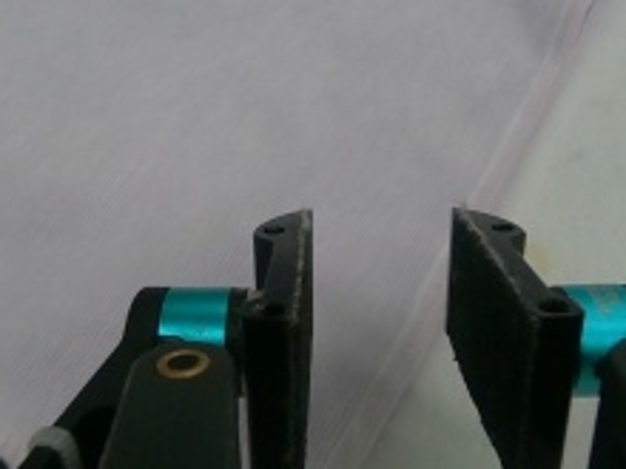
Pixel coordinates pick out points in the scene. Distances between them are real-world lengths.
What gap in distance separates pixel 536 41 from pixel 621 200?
6.0 centimetres

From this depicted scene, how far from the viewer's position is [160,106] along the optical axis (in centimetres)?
17.8

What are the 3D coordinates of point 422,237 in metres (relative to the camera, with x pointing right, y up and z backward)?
(0.025, -0.001, -0.143)

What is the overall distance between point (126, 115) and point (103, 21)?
1.88 inches

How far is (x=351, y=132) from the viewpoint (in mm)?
165

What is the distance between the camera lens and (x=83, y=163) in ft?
0.548

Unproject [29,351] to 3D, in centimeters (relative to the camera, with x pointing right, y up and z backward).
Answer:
(-6.2, -2.6, -13.5)

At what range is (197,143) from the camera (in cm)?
16.7

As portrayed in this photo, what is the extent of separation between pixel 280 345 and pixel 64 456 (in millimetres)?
25

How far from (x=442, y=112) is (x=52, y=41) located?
127 mm

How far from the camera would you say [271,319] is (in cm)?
6.9

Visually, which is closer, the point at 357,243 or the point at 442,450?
the point at 442,450

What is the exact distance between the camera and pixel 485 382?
0.083 metres

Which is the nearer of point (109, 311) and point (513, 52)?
point (109, 311)

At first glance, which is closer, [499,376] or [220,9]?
[499,376]

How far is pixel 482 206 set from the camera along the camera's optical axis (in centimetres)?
14.7

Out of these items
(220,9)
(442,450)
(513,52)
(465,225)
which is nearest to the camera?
(465,225)

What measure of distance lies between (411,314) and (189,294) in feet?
0.203

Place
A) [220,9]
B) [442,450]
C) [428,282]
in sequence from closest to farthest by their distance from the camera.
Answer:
[442,450], [428,282], [220,9]

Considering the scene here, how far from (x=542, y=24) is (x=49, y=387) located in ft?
0.541

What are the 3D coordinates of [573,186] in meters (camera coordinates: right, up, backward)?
(0.063, 0.012, -0.148)

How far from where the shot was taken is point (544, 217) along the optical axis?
143 millimetres

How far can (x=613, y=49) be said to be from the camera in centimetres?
17.4
